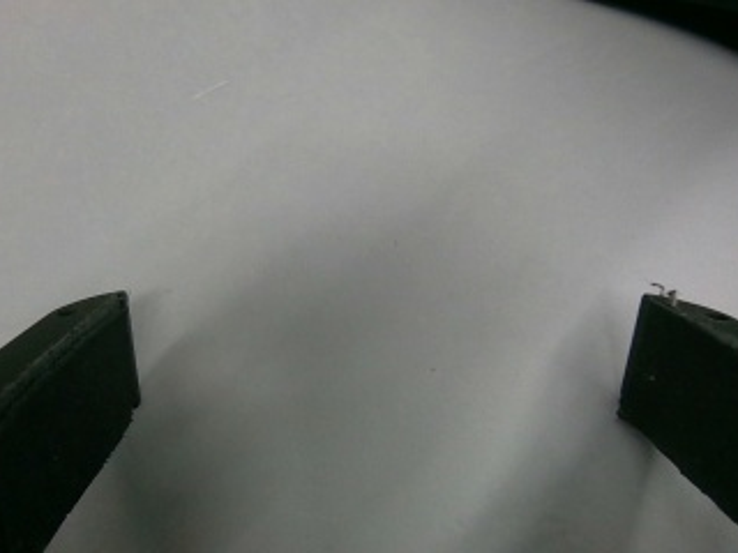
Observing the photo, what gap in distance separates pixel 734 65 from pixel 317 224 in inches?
5.71

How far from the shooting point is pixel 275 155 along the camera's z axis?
5.70 inches

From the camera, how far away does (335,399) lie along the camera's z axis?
11.6 cm

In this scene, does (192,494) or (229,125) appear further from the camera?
(229,125)

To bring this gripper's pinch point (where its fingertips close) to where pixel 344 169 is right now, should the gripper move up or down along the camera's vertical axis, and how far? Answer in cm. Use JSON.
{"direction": "up", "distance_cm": 3.8}

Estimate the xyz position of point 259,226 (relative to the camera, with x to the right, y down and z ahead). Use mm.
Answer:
(-30, -13, 135)

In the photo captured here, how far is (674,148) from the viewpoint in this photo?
6.00 inches

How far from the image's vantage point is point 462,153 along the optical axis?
0.485 ft

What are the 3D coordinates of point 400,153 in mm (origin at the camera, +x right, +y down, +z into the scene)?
(9, -36, 147)

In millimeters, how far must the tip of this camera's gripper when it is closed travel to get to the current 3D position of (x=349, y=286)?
17

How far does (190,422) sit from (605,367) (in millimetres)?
98

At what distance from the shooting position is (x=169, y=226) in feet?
0.44

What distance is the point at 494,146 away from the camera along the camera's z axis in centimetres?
14.9

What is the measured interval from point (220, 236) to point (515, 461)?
0.09m

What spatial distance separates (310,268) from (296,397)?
0.03 metres

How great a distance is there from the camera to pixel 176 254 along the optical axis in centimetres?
13.0

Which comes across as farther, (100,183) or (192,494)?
(100,183)

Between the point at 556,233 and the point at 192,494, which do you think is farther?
the point at 556,233

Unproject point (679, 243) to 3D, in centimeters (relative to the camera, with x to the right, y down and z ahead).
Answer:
(8.3, -0.9, 13.9)

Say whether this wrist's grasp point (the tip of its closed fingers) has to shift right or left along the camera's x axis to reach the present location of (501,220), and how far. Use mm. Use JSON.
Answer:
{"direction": "right", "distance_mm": 34}

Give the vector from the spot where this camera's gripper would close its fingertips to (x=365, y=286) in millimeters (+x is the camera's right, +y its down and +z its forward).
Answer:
(-3, -5, 15)

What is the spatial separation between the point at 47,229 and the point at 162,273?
0.04m

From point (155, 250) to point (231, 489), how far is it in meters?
0.06

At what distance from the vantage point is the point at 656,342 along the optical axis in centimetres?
8.9

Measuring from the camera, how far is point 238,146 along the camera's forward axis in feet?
0.48
